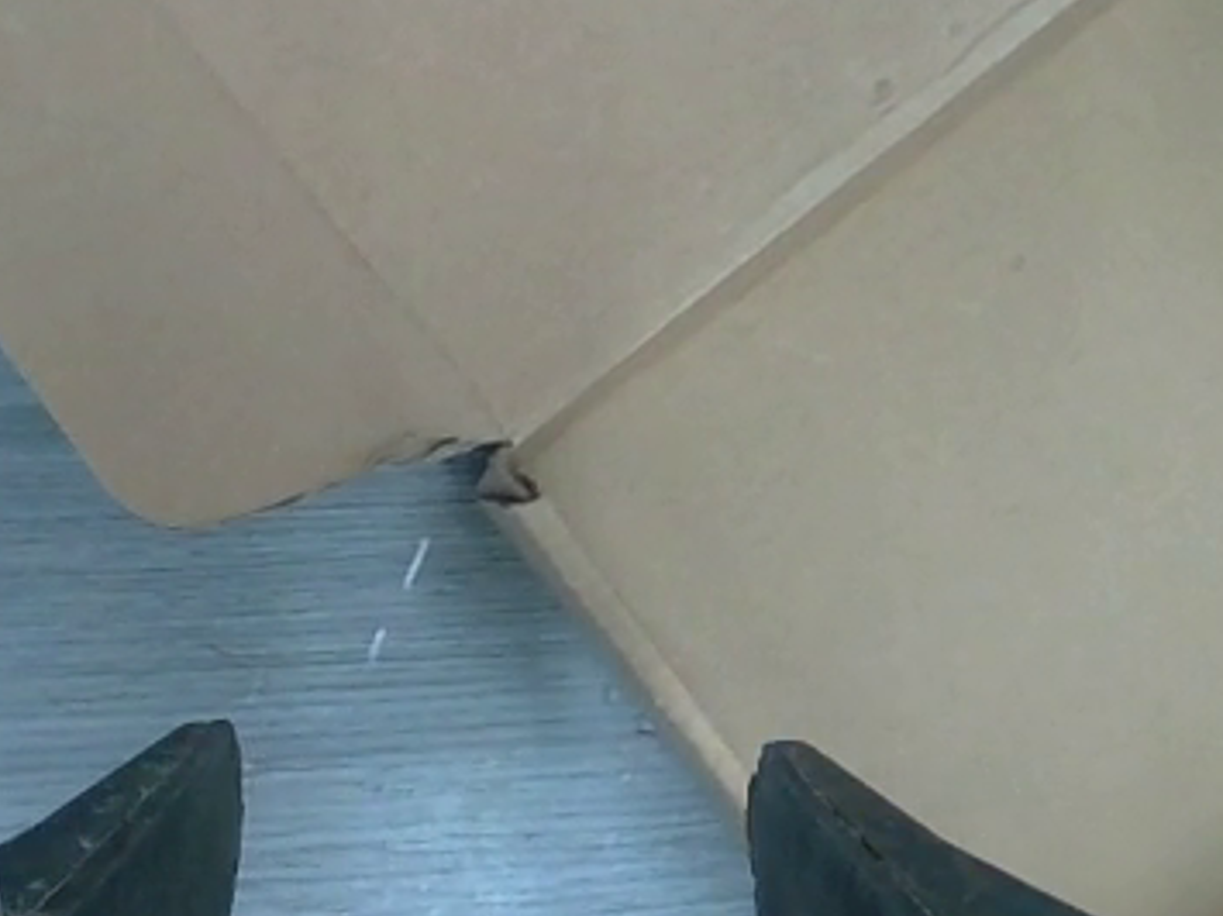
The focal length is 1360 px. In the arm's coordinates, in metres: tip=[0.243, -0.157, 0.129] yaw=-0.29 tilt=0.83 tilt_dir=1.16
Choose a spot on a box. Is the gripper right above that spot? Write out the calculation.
Box: pixel (993, 218)
Spot straight below the gripper: (402, 643)
Gap right in the picture: about 0.120 m
Gap up in the picture: about 0.088 m
Picture right, in the arm's axes = (cos(yaw), sin(yaw)) = (cos(-0.29), sin(-0.29)) = (0.958, -0.286)
Picture up, in the arm's axes = (-sin(yaw), cos(yaw)) = (0.286, 0.958)
Move = gap right * picture right + gap up * picture up = 0.120 * (0.958, -0.286) + 0.088 * (0.286, 0.958) = (0.140, 0.050) m
Target = tip + move = (0.243, -0.157) + (0.140, 0.050) = (0.383, -0.107) m
Distance to move = sqrt(0.140^2 + 0.050^2) = 0.149 m
Lined up (within 0.02 m)? 0.149 >= 0.02, so no
